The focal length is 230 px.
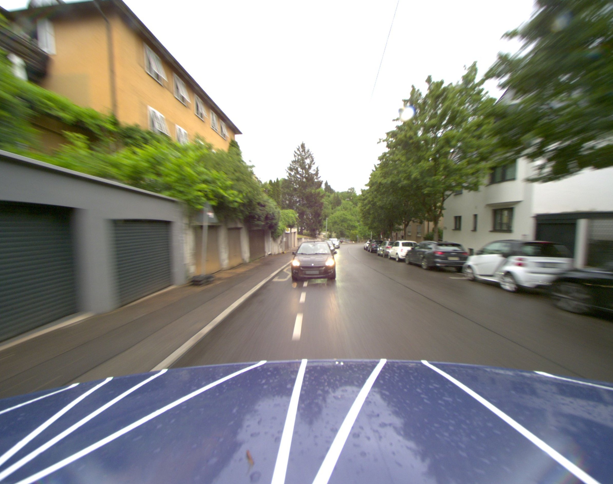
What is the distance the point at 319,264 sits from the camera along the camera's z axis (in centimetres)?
875

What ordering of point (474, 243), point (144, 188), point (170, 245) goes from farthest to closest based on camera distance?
point (474, 243)
point (144, 188)
point (170, 245)

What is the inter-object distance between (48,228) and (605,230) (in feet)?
60.2

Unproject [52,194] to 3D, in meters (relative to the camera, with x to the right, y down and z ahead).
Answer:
(-4.17, -0.77, 3.79)

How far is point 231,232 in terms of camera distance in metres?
12.3

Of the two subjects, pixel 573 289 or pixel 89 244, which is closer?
pixel 89 244

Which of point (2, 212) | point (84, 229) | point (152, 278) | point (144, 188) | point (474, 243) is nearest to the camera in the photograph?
point (2, 212)

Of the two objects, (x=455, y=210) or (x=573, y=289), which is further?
(x=455, y=210)

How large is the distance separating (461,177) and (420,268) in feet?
17.9

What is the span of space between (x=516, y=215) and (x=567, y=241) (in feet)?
9.37

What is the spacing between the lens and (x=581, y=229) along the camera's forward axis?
10.3m

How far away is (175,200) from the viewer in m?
7.24

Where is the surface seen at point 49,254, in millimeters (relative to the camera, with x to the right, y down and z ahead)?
(-4479, 217, 4020)

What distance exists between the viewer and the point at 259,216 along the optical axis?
13451 millimetres

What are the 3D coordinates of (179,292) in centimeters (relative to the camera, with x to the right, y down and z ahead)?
(-395, 158, 719)

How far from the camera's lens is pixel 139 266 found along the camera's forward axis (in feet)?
19.2

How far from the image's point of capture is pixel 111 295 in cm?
503

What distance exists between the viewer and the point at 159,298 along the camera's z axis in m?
6.40

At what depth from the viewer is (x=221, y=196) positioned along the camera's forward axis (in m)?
8.25

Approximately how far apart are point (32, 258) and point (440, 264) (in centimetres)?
1266

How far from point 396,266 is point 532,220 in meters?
7.47

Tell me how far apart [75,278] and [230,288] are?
4122 mm

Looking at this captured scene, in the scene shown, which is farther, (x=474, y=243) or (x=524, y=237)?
(x=474, y=243)
